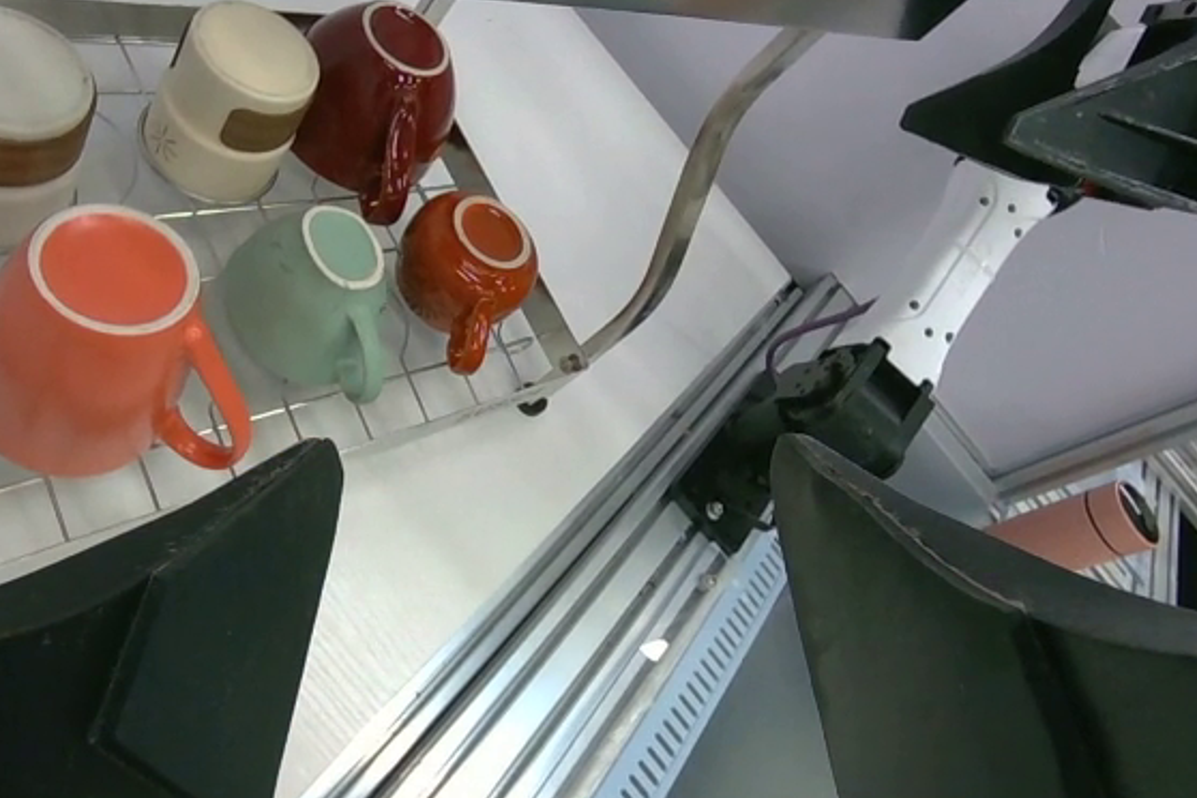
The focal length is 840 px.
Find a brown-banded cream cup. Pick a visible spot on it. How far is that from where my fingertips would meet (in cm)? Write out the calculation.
Where the fingertips would meet: pixel (552, 459), depth ≈ 14.9 cm
Brown-banded cream cup: pixel (226, 93), depth ≈ 40.3 cm
Forward = object depth - fingertip depth = 40.3 - 14.9 = 25.4 cm
Right of the fingertips ≈ -15.6 cm
Down from the fingertips ≈ -14.4 cm
Straight-line distance = √(forward² + right² + down²) = √(25.4² + (-15.6)² + (-14.4)²) = 33.1 cm
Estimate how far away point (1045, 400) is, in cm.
83.9
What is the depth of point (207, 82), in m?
0.402
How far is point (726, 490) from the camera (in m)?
0.636
